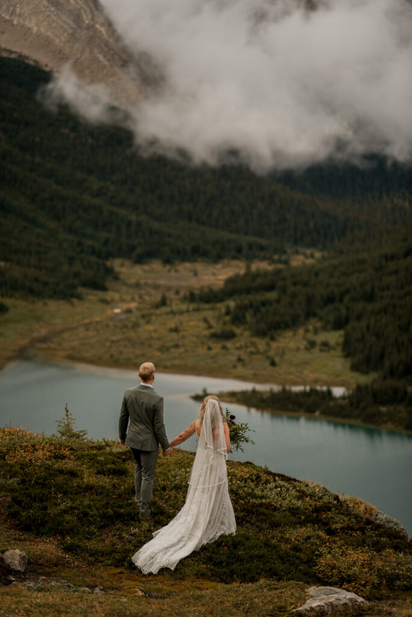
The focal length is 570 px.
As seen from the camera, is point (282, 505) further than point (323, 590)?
Yes

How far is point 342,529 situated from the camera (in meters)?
18.7

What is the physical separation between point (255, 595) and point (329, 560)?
151 inches

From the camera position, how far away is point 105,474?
772 inches

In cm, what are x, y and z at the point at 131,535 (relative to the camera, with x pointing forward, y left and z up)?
(1590, 206, -627)

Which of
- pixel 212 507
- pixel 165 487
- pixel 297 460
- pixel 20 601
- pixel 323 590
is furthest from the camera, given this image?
pixel 297 460

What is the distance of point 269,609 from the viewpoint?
12180 millimetres

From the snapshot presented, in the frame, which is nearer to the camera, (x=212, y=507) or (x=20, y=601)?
(x=20, y=601)

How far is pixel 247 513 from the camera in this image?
60.5ft

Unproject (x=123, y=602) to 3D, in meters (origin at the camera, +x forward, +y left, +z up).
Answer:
(11.83, 1.69, -6.04)

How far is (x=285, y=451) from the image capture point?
74062mm

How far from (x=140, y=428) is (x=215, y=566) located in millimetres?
4069

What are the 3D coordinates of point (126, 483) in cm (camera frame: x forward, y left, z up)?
(1886, 260, -574)

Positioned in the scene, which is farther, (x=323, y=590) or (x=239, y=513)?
(x=239, y=513)

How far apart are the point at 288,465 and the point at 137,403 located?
5564 centimetres

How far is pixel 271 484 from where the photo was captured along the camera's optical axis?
21.0m

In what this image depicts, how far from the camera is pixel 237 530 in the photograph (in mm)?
17016

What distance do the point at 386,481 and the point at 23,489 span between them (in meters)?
56.1

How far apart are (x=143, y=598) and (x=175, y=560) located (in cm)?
211

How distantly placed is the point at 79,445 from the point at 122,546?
25.4 ft

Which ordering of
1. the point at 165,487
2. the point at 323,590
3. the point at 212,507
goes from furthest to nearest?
the point at 165,487, the point at 212,507, the point at 323,590

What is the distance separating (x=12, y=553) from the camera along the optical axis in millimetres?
13133

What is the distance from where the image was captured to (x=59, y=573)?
1349cm
